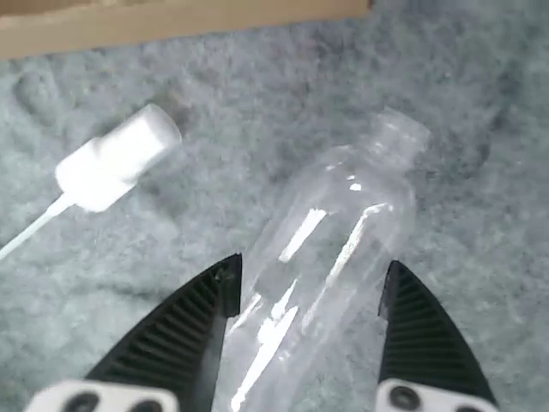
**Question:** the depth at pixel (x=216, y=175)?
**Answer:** About 15.5 centimetres

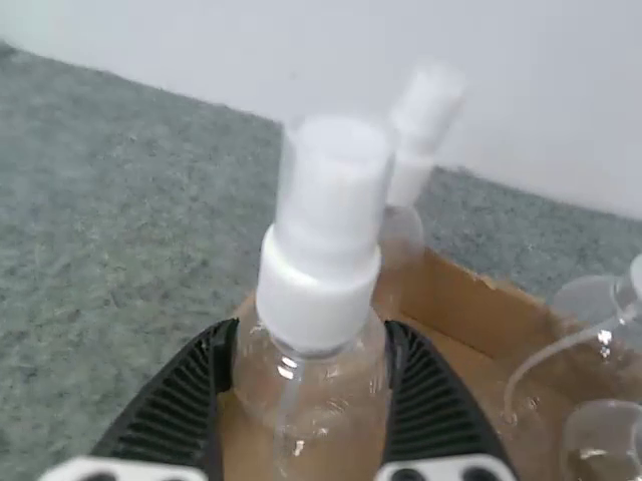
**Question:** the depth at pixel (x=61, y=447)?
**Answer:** About 23.8 centimetres

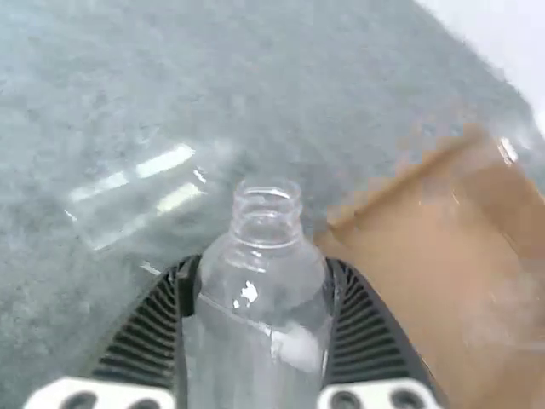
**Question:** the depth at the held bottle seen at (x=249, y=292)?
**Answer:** About 11.3 centimetres

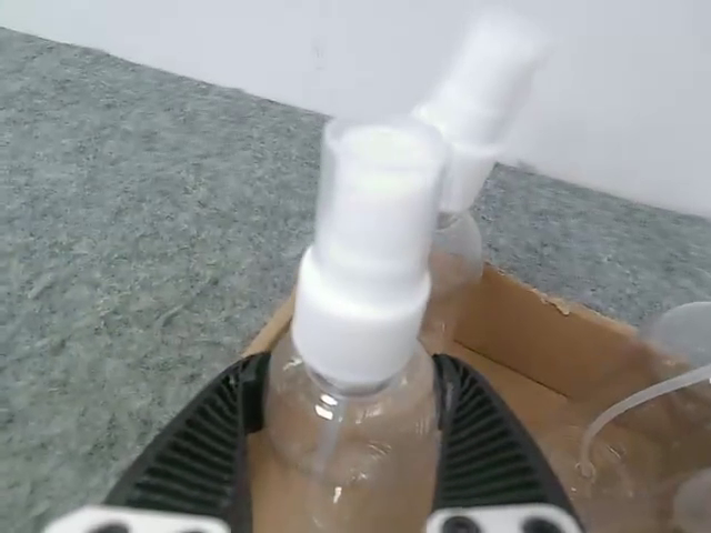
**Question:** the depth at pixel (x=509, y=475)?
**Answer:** About 8.7 centimetres

